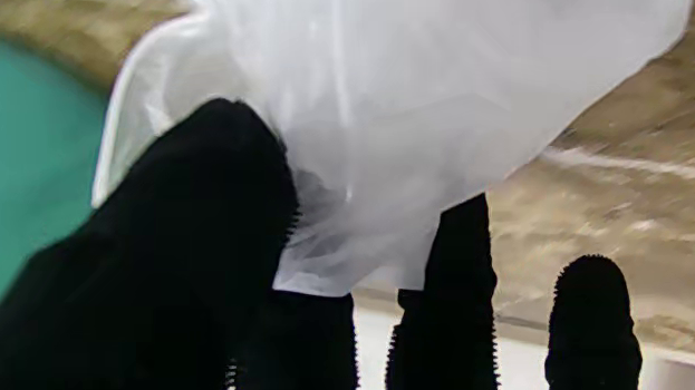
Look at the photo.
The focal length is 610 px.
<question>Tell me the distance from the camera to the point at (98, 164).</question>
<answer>By my estimate, the point at (98, 164) is 0.301 meters from the camera.</answer>
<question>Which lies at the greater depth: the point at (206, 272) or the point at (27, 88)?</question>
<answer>Out of the point at (206, 272) and the point at (27, 88), the one further from the camera is the point at (27, 88).</answer>
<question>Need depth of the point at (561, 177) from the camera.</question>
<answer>Along the camera's viewing axis, the point at (561, 177) is 0.248 meters out.</answer>
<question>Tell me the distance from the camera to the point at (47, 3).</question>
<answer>The point at (47, 3) lies at roughly 0.262 meters from the camera.</answer>
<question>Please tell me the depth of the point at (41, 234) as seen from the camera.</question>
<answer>The camera sees the point at (41, 234) at a depth of 0.283 meters.</answer>
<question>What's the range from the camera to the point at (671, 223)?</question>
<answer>The distance from the camera to the point at (671, 223) is 0.252 meters.</answer>
